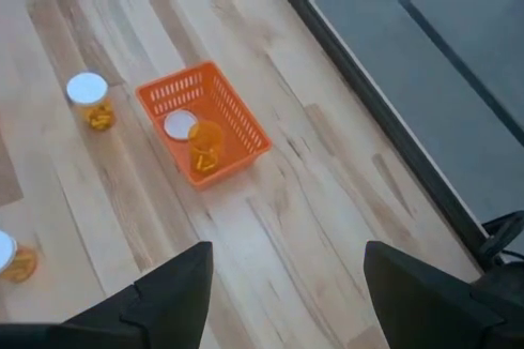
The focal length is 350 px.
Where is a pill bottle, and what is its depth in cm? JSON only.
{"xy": [88, 86], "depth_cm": 41.0}
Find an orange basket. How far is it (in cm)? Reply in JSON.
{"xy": [197, 91], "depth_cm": 48.9}
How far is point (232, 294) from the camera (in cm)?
40.8
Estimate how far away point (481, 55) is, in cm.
190.4
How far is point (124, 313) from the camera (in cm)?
6.1
